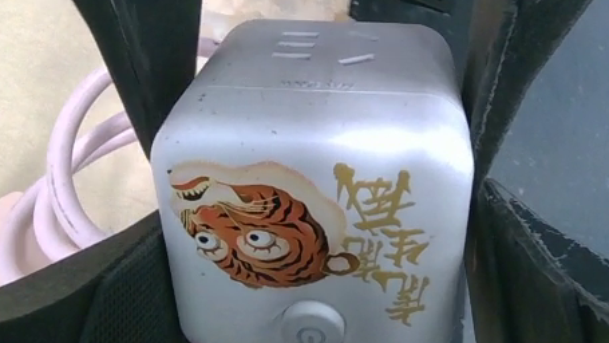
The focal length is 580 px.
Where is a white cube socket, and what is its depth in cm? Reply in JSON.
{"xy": [315, 160], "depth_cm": 9.5}
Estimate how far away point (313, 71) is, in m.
0.110
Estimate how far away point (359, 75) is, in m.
0.109
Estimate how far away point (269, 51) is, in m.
0.117
